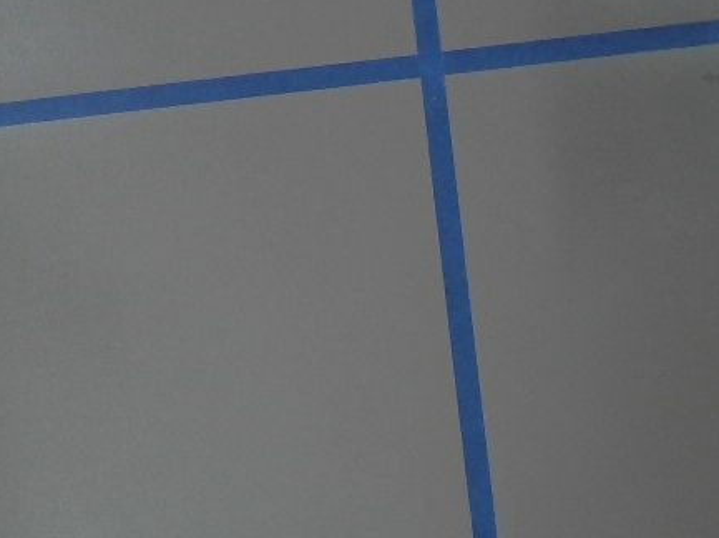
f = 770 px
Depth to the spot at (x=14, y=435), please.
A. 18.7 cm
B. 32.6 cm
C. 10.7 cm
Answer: B
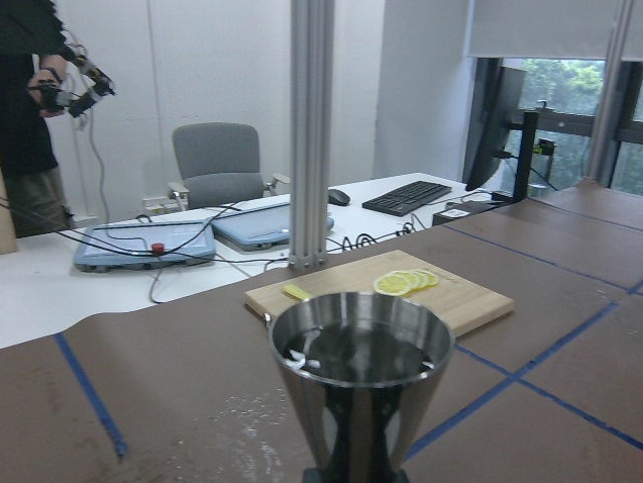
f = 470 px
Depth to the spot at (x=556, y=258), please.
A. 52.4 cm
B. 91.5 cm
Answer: B
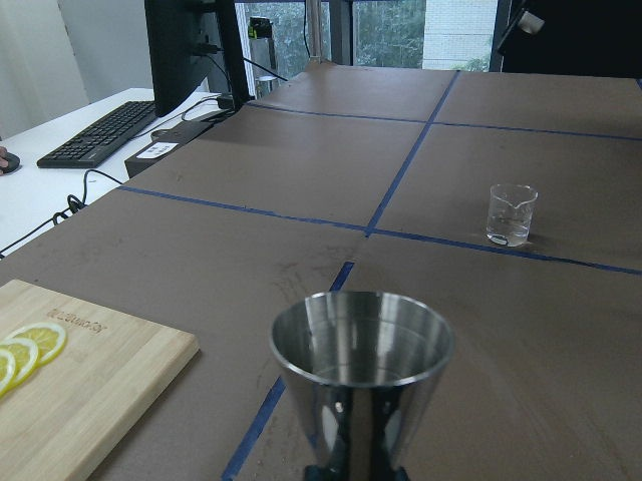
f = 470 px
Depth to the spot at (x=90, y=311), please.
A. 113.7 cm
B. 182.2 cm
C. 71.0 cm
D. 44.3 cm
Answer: D
